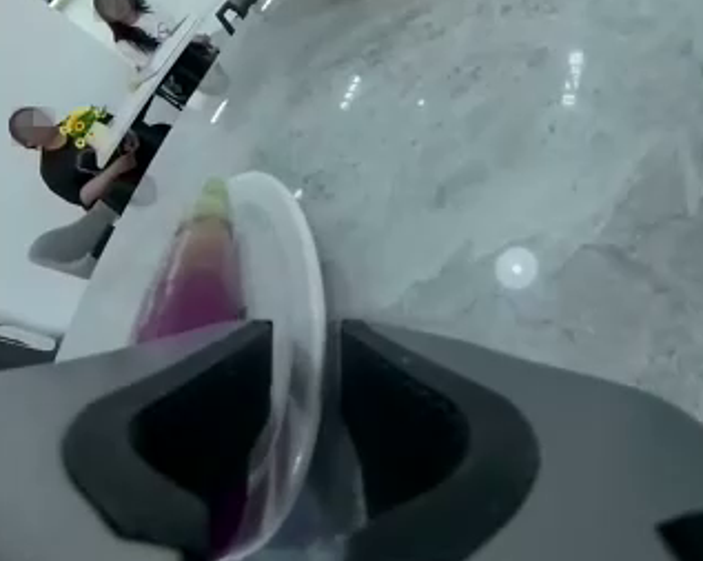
Prompt: Looking at this photo, is the point at (484,120) or the point at (615,256) farther from where the picture was taken?
Response: The point at (484,120).

Prompt: Need depth of the point at (256,107) from the camera.
Response: 9.4 inches.

Prompt: Quick one: depth of the point at (615,169)?
Response: 3.3 inches.

Prompt: Is distance camera to the point at (67,96) smaller than 30 inches?
Response: Nope.

